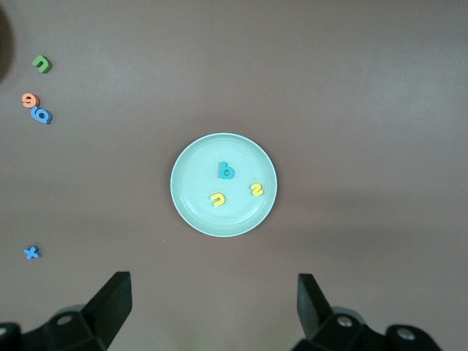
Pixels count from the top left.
**Question:** From fingertips to the blue plate seen at (216, 157), what's the distance?
**Answer:** 38.6 cm.

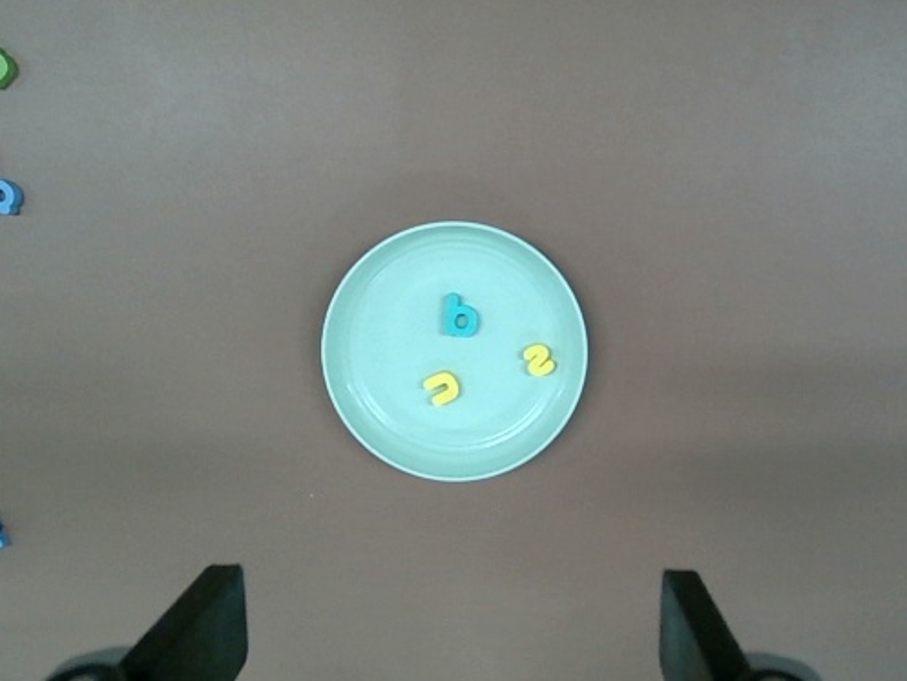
**Question:** From fingertips to the blue plate seen at (455, 298), what's the distance?
**Answer:** 38.4 cm.

